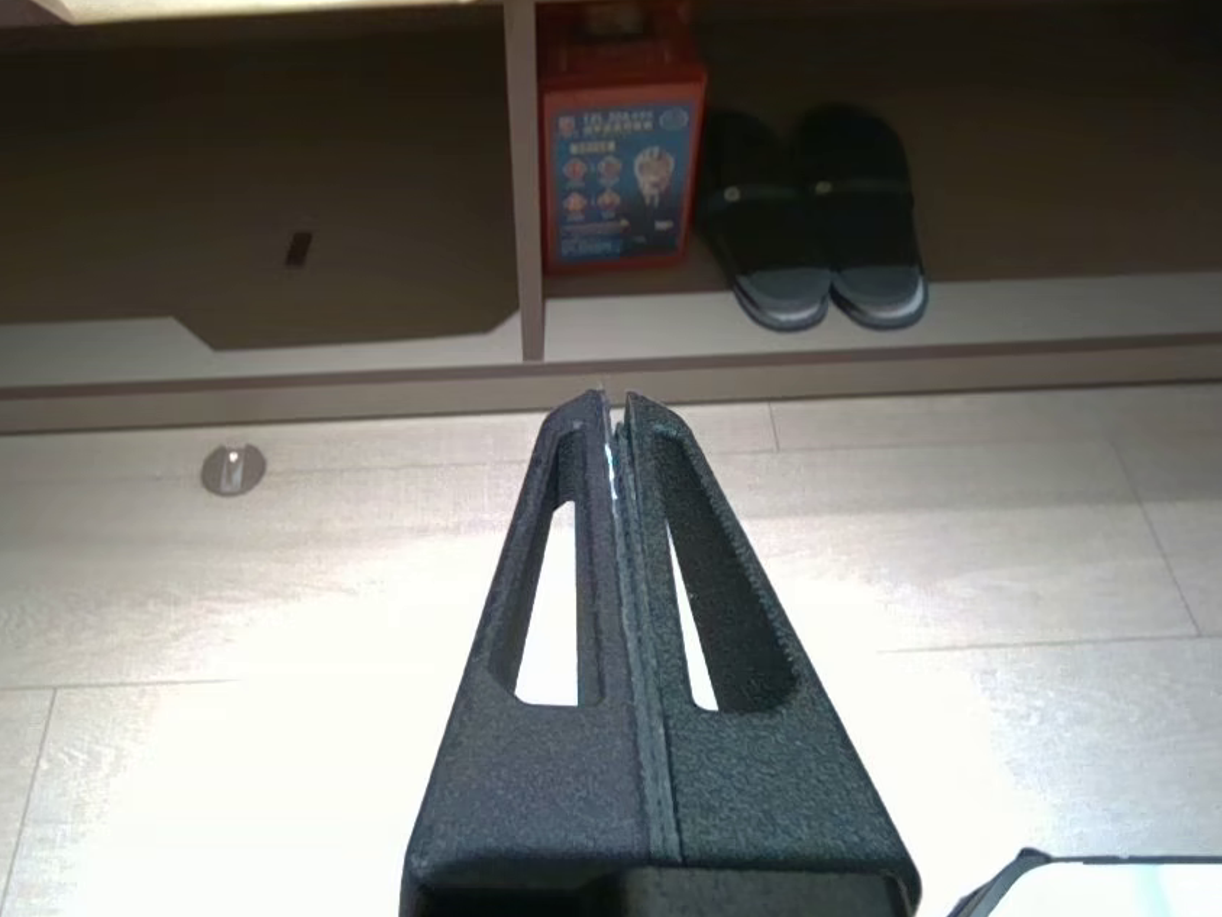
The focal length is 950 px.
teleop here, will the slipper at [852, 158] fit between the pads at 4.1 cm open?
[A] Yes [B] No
B
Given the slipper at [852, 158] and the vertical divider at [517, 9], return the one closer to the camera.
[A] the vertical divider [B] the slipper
A
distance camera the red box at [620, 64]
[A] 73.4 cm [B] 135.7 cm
A
